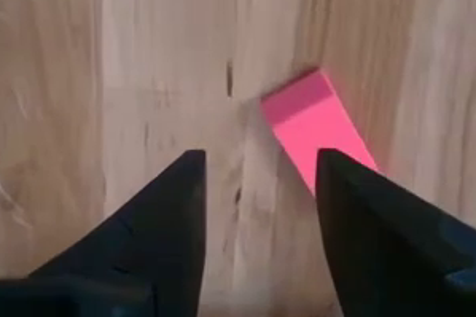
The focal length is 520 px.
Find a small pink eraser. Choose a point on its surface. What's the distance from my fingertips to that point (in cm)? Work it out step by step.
Where the fingertips would meet: pixel (267, 171), depth: about 10.9 cm
Small pink eraser: pixel (306, 113), depth: about 15.0 cm
Forward = object depth - fingertip depth = 15.0 - 10.9 = 4.1 cm
Right of the fingertips: about 1.5 cm
Down from the fingertips: about -1.0 cm
Distance = sqrt(forward^2 + right^2 + down^2) = sqrt(4.1^2 + 1.5^2 + (-1.0)^2) = 4.5 cm
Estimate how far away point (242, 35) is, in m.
0.149
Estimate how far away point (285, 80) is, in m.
0.152
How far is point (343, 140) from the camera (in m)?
0.153
